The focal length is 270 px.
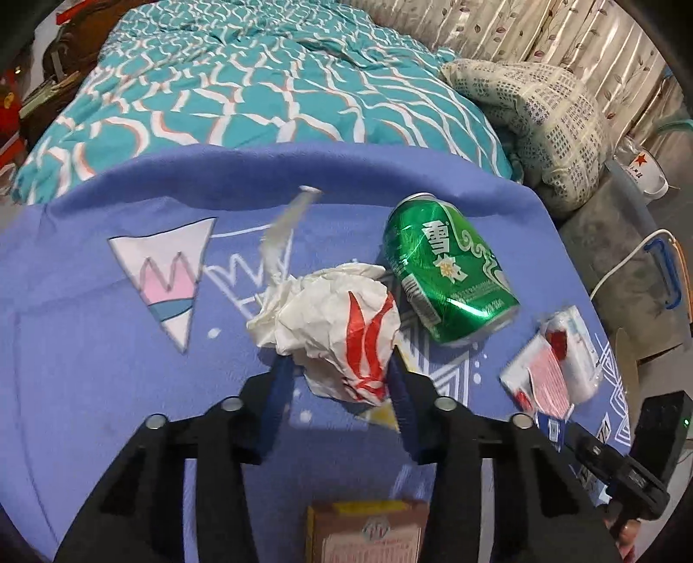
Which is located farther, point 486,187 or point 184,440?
point 486,187

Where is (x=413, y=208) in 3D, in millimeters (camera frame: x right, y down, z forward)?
(48, -54, 164)

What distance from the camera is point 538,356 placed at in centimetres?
17.2

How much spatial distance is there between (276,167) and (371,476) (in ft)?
0.676

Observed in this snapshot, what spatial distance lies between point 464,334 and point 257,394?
10.8 cm

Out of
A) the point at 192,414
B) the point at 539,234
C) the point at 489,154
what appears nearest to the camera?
the point at 192,414

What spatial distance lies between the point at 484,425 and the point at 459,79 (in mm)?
682

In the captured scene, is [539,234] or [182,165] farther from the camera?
[539,234]

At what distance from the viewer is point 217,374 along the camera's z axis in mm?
127

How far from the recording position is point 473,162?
1.165ft

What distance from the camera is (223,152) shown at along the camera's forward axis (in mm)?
156

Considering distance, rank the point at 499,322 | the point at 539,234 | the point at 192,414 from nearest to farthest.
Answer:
the point at 192,414, the point at 499,322, the point at 539,234

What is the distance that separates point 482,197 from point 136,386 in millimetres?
348

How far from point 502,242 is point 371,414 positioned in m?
0.243

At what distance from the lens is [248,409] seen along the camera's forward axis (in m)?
0.075

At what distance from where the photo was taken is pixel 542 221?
12.05 inches

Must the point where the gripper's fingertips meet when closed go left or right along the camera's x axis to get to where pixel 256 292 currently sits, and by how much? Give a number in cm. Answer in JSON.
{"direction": "left", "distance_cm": 5.2}

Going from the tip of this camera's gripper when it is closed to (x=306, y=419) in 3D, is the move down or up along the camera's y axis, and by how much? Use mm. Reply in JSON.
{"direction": "down", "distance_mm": 33}

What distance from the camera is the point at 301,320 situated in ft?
0.345

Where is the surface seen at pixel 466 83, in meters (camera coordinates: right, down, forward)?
(0.284, -0.468, 0.411)

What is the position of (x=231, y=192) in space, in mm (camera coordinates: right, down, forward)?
(-82, -74, 177)

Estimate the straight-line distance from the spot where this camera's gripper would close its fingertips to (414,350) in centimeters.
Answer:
5.9

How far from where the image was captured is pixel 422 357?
6.43 inches

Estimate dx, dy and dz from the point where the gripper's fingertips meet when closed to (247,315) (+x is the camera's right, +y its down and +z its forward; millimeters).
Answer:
(-55, -21, 19)

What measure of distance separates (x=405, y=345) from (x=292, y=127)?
0.723 ft

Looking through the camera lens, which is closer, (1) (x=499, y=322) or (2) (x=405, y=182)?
(1) (x=499, y=322)

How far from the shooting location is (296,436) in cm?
12.2
